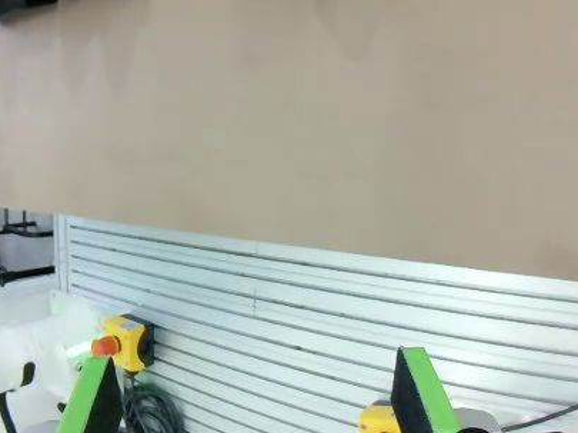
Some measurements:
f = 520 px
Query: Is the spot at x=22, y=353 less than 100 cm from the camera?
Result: Yes.
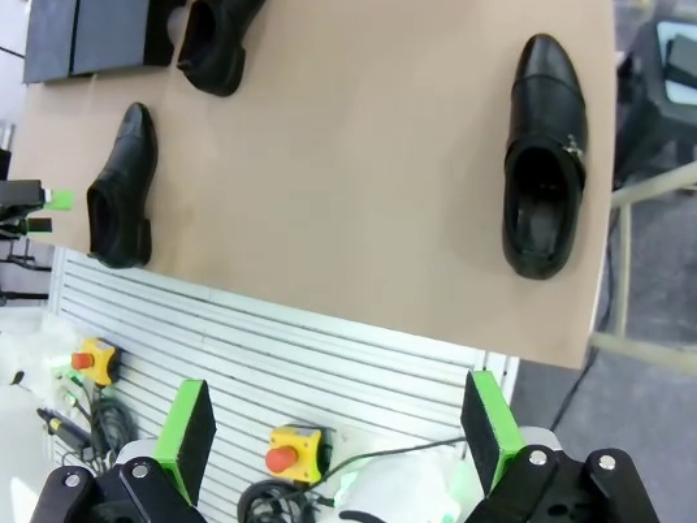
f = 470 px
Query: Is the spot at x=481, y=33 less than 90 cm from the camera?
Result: Yes.
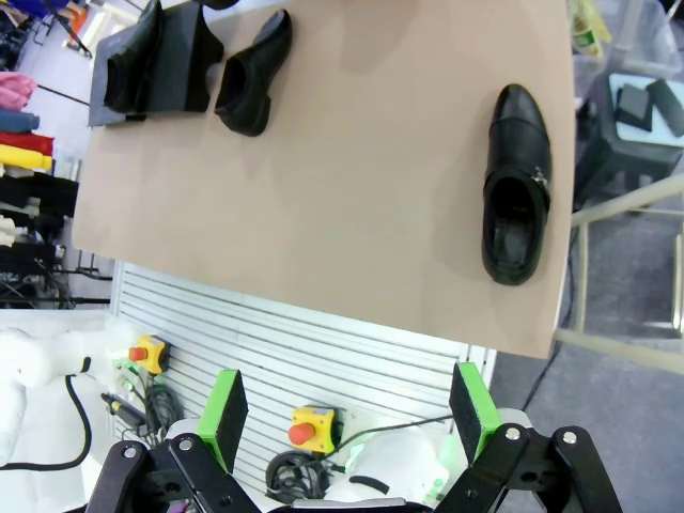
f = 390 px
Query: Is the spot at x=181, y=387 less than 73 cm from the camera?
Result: No.
